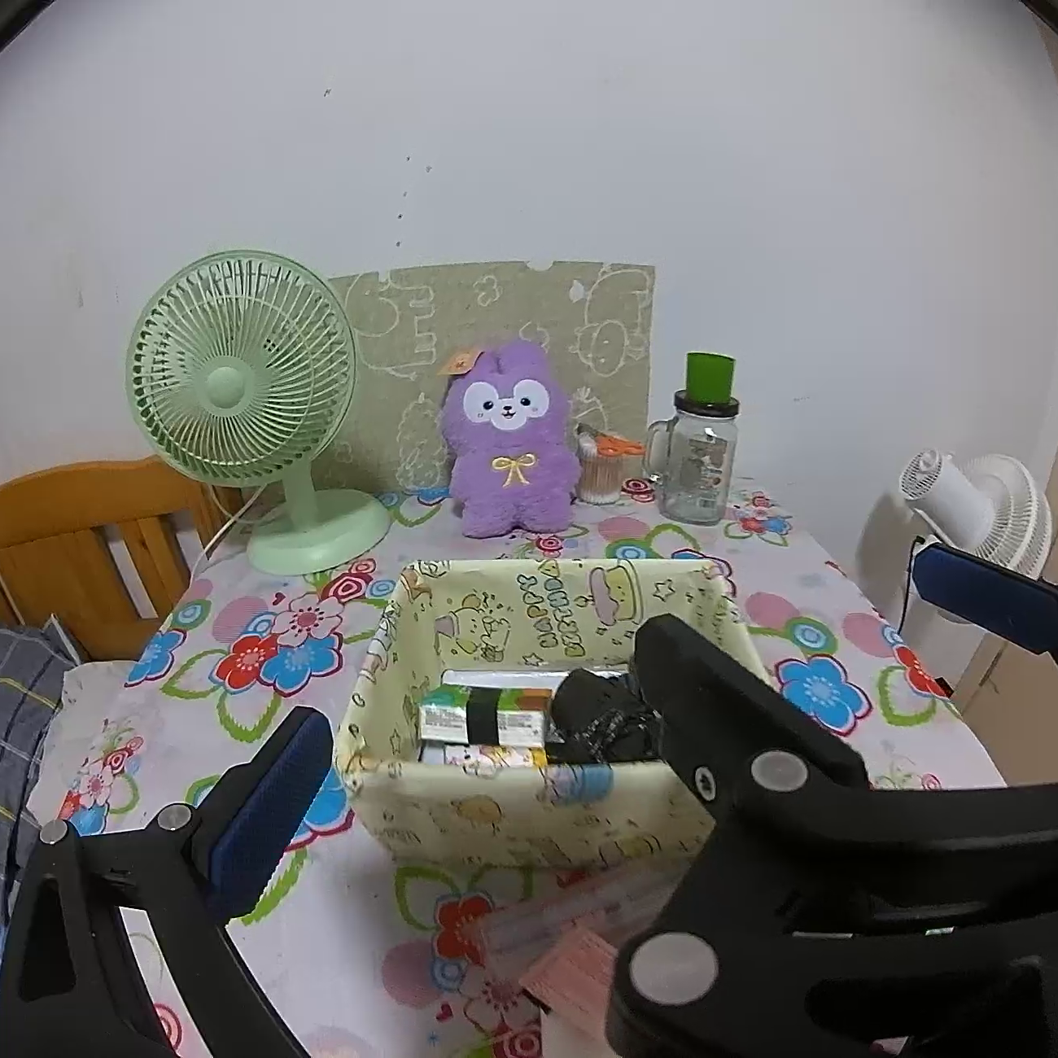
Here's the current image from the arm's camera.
Which one is more distant from the lens: the green cap at (710, 373) or the green desk fan at (239, 365)? -> green cap
Before the grasp: does the purple plush toy at (506, 413) fit within a 10 inches grip aperture? -> Yes.
So how far is the white fan at (936, 490) from the storage box at (506, 611)? In inches, please. -> 24.7
If I'm looking through this camera, how far away is the purple plush toy at (506, 413)? In inches, please. -> 19.7
